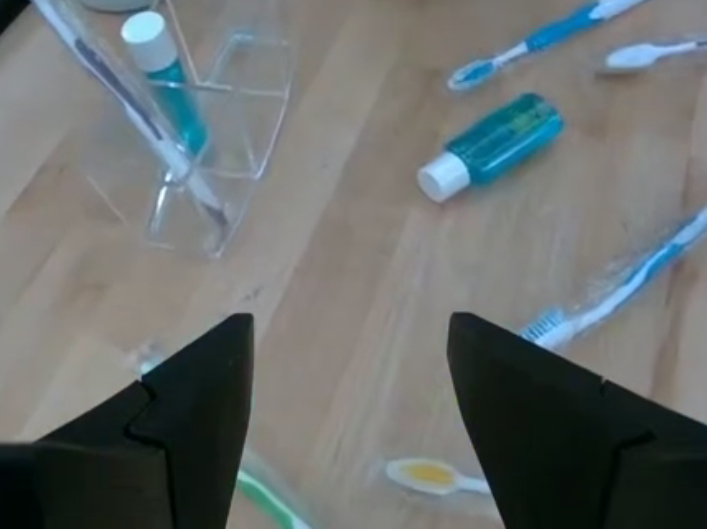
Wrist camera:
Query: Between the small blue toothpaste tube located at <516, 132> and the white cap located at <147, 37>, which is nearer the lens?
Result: It looks like the white cap is nearer.
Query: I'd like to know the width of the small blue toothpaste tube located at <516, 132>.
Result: Looks like 3.4 cm.
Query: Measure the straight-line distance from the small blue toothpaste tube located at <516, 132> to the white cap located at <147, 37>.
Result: My estimate is 20.8 cm.
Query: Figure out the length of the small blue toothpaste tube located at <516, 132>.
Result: 9.3 cm end to end.
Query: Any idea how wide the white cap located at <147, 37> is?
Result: Somewhere near 2.1 cm.
